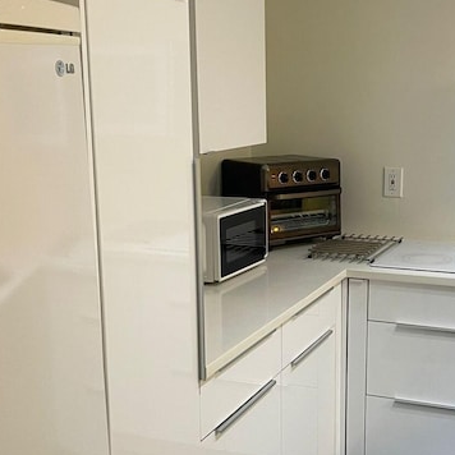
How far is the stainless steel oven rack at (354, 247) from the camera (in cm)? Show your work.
Opposite edges: (307, 256), (401, 240)
Actual size ≈ 34.8 cm
Size in the image = √((401 - 307)² + (256 - 240)²) = 95 px
Focal length ≈ 810 px
Distance from the camera = focal length · actual size / size in the image = 810 · 34.8 / 95 = 296.7 cm
